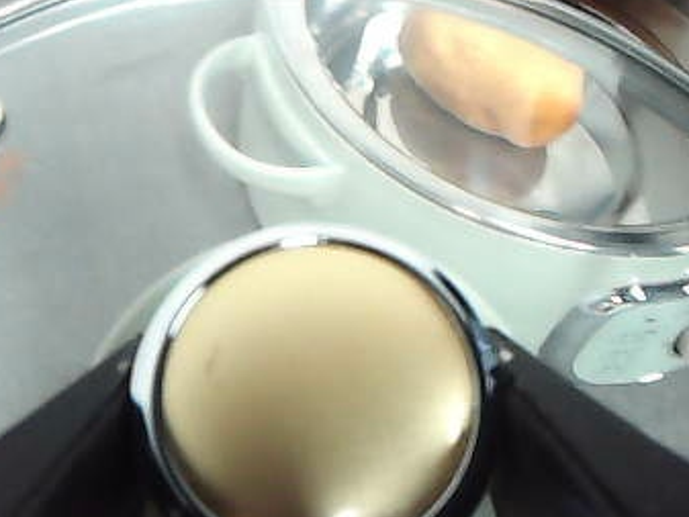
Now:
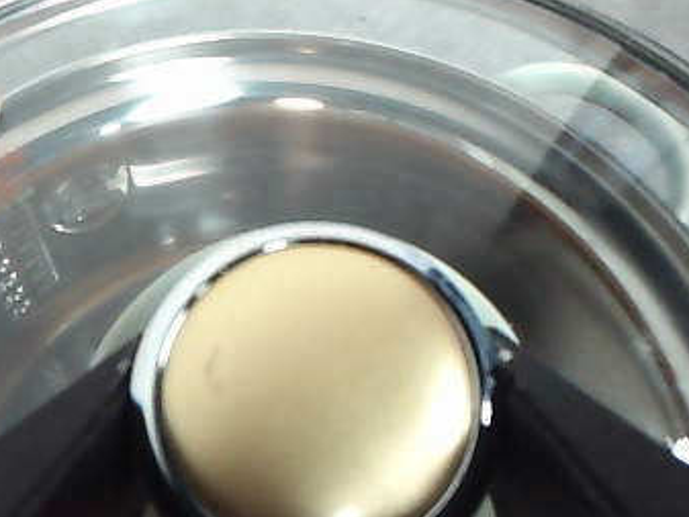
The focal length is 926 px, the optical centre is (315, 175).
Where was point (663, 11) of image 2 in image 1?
out of view
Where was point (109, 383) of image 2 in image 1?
on the gripper
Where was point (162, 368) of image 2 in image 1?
moved
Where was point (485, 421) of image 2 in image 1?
moved
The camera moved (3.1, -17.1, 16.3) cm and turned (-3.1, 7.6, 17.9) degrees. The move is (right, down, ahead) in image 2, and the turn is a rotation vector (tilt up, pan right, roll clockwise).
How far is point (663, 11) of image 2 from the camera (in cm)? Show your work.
Same point in image 1: out of view, so can't triangulate
Estimated depth ~ 45.9 cm
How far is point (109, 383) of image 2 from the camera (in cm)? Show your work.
Same point in image 1: it moves with the camera, so can't triangulate
Estimated depth ~ 11.2 cm
